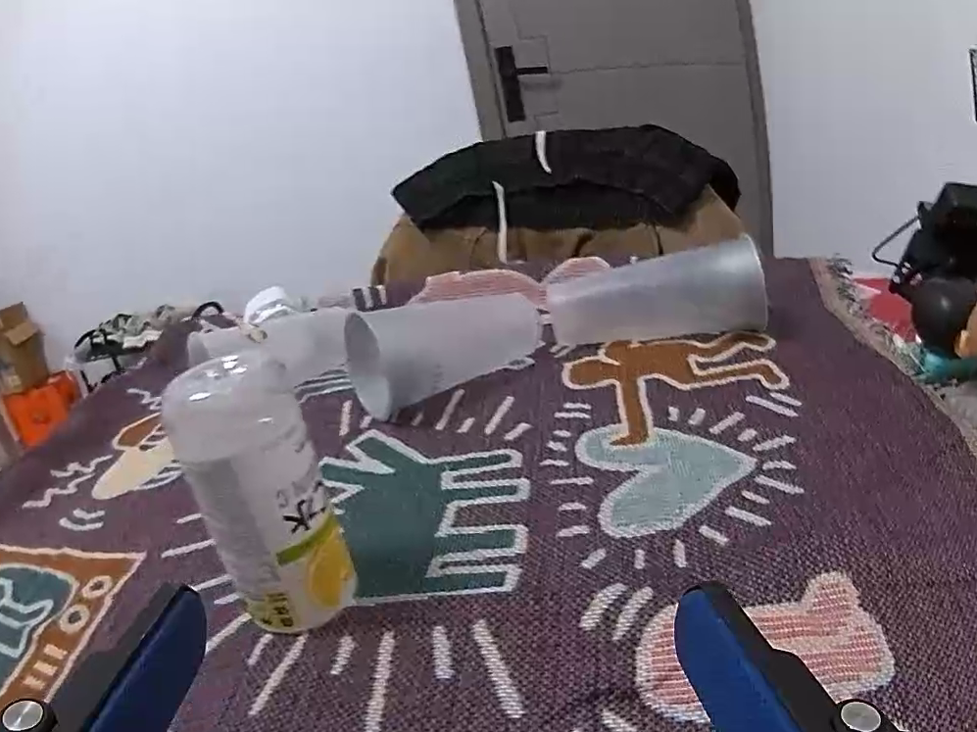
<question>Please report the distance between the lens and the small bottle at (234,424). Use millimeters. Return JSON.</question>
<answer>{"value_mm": 238}</answer>
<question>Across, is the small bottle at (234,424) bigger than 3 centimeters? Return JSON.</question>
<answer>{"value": true}</answer>
